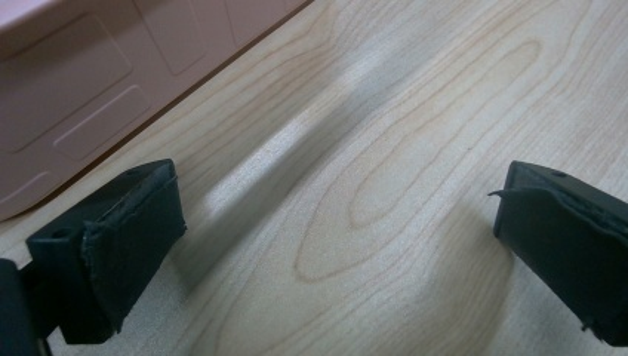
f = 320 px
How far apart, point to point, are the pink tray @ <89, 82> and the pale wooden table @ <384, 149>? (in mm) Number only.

85

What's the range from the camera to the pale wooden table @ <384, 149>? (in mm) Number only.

106

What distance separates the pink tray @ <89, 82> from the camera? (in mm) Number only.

80

